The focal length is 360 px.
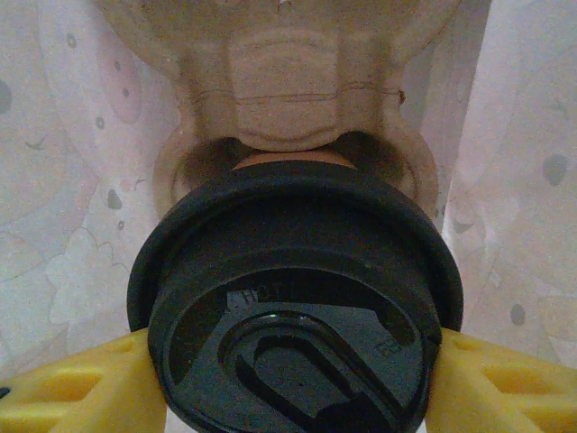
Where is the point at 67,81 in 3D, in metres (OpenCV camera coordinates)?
(-0.062, -0.038, 0.098)

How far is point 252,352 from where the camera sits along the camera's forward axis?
7.8 cm

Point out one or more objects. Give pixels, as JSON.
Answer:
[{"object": "moulded pulp carrier", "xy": [288, 81]}]

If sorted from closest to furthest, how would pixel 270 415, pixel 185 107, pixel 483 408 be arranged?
pixel 483 408 → pixel 270 415 → pixel 185 107

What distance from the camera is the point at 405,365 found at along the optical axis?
7.8 centimetres

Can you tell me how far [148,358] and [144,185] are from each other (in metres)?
0.079

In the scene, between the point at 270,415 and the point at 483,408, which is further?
the point at 270,415

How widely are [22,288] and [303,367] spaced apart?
69 mm

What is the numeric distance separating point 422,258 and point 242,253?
0.044 metres

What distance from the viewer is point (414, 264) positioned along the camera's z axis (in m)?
0.080

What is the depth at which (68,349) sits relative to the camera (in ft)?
0.323

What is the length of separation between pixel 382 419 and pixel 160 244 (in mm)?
67

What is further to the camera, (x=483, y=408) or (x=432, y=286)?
(x=432, y=286)

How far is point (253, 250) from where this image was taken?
2.67 inches

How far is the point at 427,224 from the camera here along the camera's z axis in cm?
8.1

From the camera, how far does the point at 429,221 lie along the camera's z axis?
84mm

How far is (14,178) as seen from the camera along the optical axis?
0.082 metres

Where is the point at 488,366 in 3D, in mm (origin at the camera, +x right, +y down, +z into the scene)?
(39, 30, 69)
